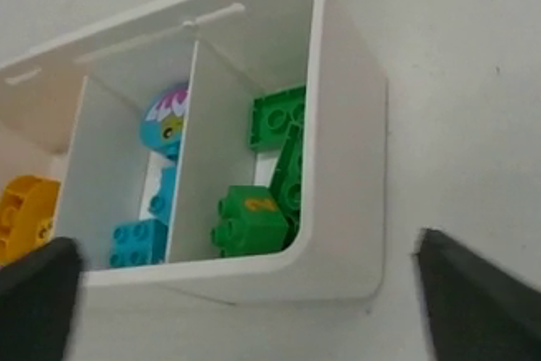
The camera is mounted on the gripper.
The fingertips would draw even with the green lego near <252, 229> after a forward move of 8 centimetres.
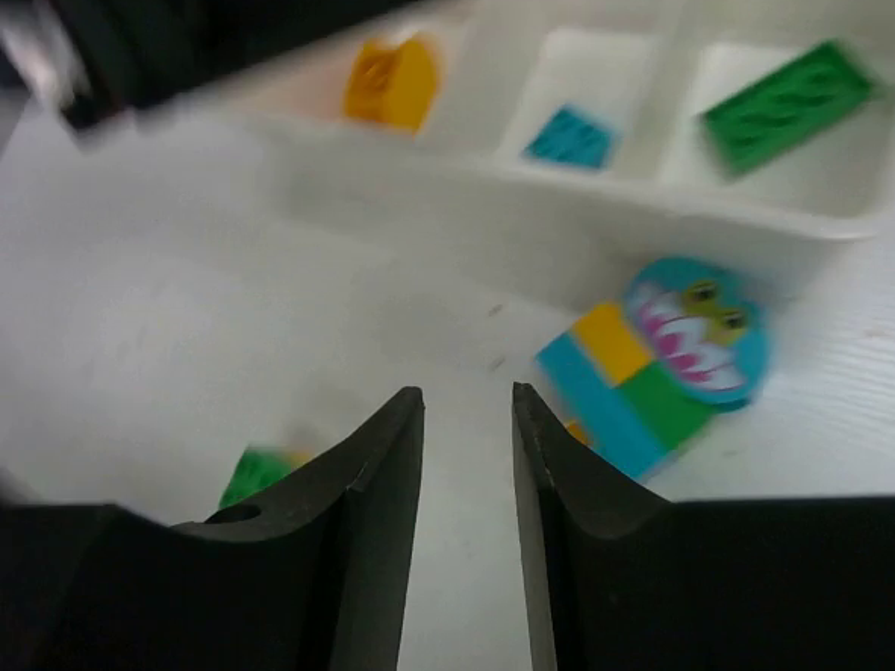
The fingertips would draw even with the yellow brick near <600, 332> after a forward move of 7 centimetres.
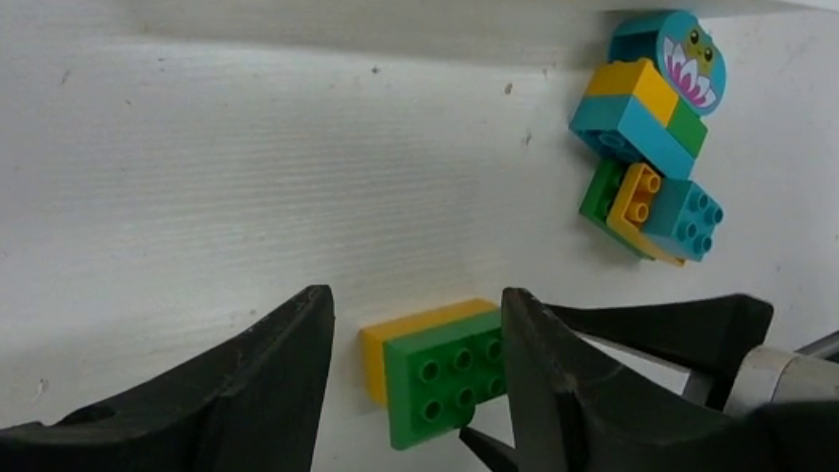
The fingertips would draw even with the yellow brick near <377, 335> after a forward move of 5 centimetres.
